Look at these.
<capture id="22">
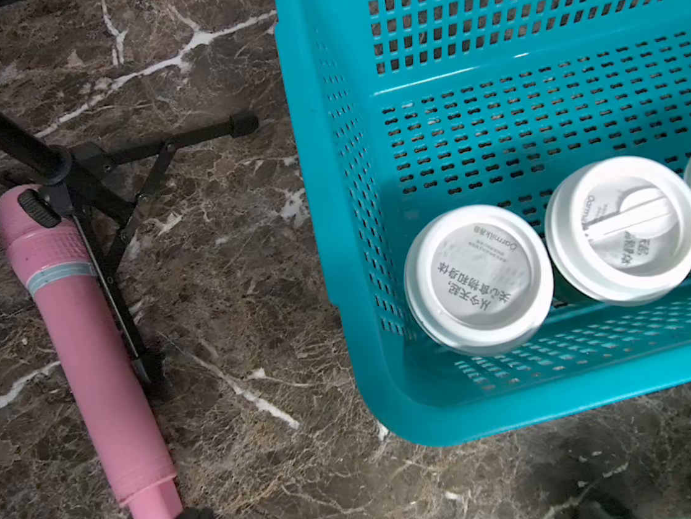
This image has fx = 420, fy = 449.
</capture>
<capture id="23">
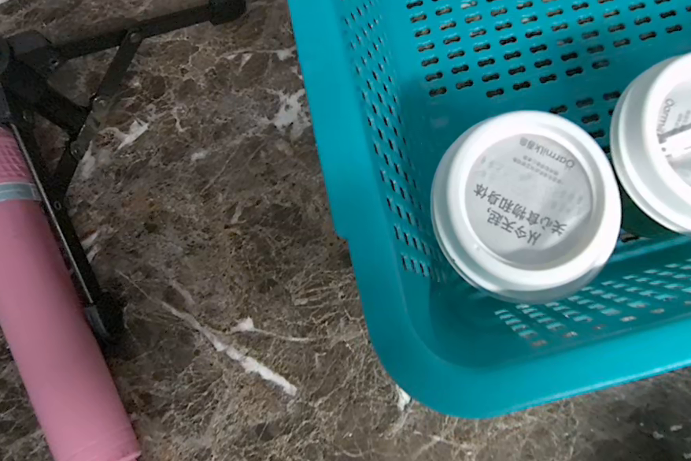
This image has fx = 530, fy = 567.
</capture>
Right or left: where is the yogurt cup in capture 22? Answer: right
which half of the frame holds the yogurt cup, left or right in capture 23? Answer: right
